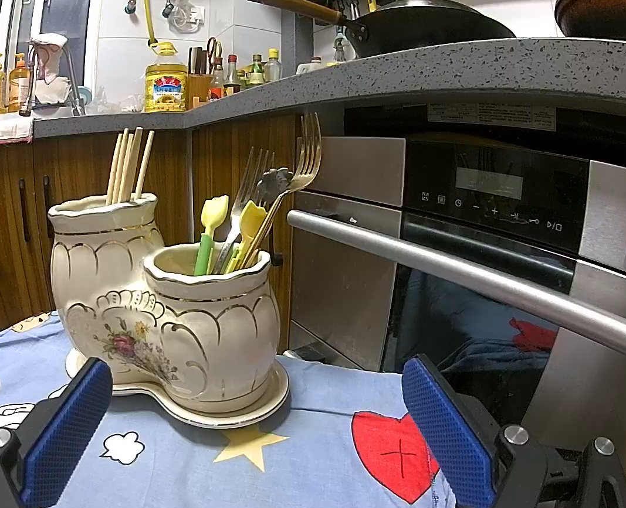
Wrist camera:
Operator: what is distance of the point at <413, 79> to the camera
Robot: 297 mm
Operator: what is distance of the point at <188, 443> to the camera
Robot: 207 mm
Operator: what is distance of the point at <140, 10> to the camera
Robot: 1083 mm
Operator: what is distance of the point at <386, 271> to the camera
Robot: 404 mm
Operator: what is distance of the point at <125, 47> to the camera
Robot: 1103 mm
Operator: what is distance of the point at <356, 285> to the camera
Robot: 447 mm
